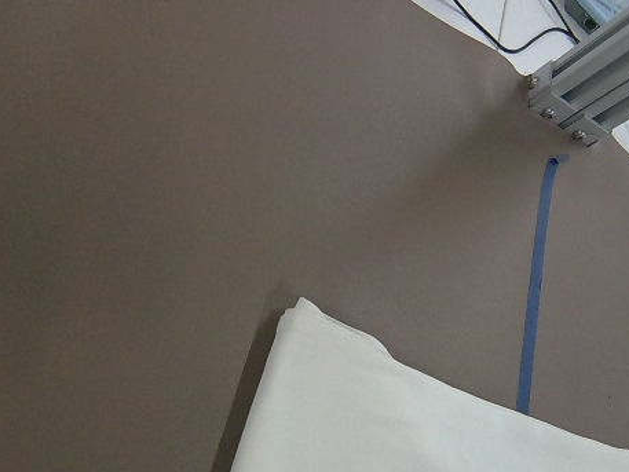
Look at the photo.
<question>I want to know how far pixel (178, 123) is from the camera. A rough figure will do.</question>
<answer>I'd say 333mm.</answer>
<question>How far into the scene is pixel (68, 41), counting from the camera? A rough figure will do.</question>
<answer>321mm from the camera.</answer>
<question>Estimate the distance from the camera to pixel (464, 293). A rough figure will do.</question>
<answer>It's roughly 381mm from the lens.</answer>
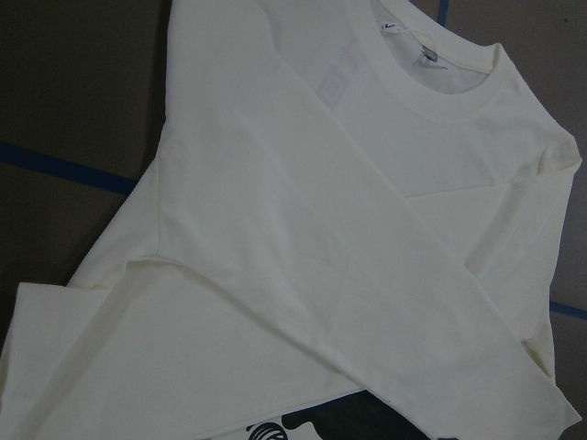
<question>I want to know how far pixel (299, 194) is from the camera. A rough figure will do.</question>
<answer>I'd say 302mm.</answer>
<question>How far into the scene is pixel (517, 21), counting from the camera? A rough figure will do.</question>
<answer>438mm from the camera.</answer>
<question>Estimate the distance from the camera to pixel (318, 16). A rough figure will do.</question>
<answer>It's roughly 316mm from the lens.</answer>
